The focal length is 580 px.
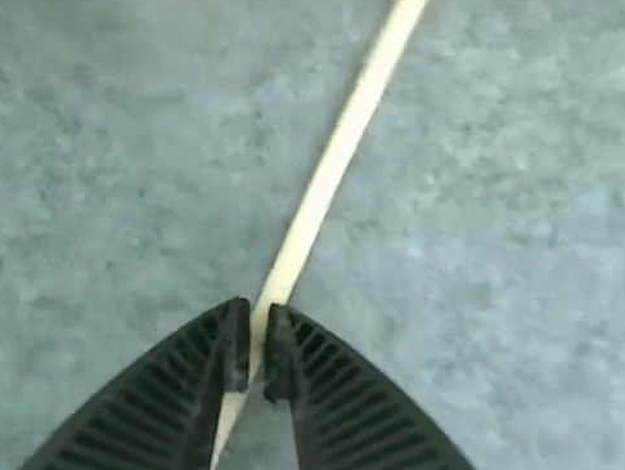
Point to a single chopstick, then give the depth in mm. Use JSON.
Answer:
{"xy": [364, 111], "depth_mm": 140}

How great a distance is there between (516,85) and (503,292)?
4.9cm

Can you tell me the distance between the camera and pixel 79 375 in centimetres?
14.5

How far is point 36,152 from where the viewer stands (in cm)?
14.6

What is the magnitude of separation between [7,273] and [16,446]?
0.141 ft

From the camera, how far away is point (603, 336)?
0.136 m

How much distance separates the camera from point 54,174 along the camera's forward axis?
0.146 metres

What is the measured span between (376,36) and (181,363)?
3.49 inches

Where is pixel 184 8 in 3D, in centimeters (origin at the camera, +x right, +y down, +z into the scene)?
(-3.2, -5.7, 14.3)

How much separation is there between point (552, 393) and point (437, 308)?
0.032 meters

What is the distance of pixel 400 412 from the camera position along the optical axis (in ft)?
0.317

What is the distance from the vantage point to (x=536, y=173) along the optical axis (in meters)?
0.137

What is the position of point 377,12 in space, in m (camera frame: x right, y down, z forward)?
(0.016, -0.054, 0.140)

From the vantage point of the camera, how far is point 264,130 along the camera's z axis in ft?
0.469

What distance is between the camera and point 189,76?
0.471 ft
